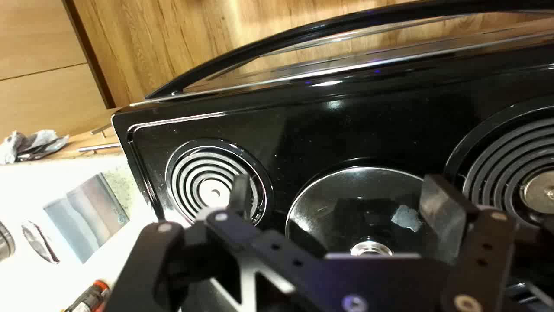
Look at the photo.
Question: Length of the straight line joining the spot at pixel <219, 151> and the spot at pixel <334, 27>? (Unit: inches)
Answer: About 9.4 in, straight-line.

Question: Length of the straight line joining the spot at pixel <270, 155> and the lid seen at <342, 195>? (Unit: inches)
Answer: About 4.6 in, straight-line.

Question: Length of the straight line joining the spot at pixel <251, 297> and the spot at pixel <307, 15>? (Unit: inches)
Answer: About 49.4 in, straight-line.

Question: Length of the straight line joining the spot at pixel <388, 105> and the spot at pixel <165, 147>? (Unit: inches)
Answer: About 13.2 in, straight-line.

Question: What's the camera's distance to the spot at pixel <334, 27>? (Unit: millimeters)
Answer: That's 430 mm.

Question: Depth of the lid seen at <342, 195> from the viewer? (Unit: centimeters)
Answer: Roughly 45.2 cm.

